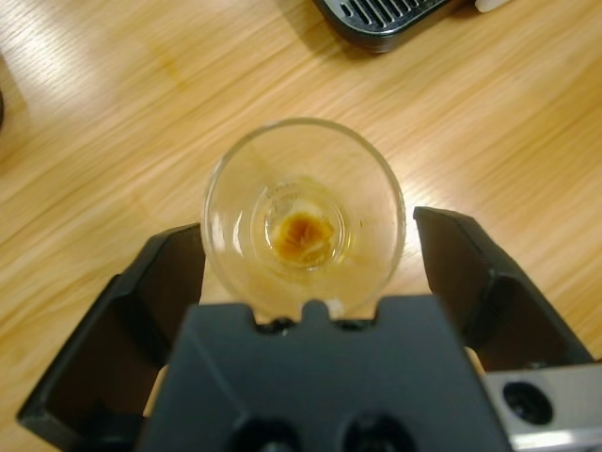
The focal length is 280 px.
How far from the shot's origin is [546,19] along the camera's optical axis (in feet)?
0.62

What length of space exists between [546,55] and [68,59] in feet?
1.05

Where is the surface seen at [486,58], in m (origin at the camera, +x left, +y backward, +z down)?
(-0.122, -0.187, -0.126)

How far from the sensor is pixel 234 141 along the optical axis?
0.18 metres

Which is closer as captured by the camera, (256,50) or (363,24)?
(363,24)

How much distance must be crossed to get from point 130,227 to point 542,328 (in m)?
0.20

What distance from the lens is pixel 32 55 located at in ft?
0.55

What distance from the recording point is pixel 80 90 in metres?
0.17

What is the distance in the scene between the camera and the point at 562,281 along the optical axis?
0.621 ft

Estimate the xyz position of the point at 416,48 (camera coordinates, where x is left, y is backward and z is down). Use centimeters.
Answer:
(-7.2, -18.4, -13.0)

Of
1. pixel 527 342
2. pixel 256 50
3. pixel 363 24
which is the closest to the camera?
pixel 527 342

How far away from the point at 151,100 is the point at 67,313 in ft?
0.46

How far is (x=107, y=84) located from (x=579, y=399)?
0.809ft

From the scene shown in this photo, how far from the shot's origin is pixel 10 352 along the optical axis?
167 millimetres

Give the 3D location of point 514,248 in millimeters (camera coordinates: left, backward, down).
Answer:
(-139, -188, 3)

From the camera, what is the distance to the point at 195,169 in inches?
6.88

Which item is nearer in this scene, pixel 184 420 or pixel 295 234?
pixel 184 420

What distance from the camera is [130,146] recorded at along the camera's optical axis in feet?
0.56

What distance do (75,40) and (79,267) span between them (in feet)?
0.47

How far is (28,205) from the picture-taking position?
0.552ft

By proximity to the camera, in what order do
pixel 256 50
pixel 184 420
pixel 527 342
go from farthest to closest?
pixel 256 50 > pixel 527 342 > pixel 184 420

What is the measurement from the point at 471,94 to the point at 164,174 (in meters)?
0.21

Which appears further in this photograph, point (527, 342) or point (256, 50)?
point (256, 50)
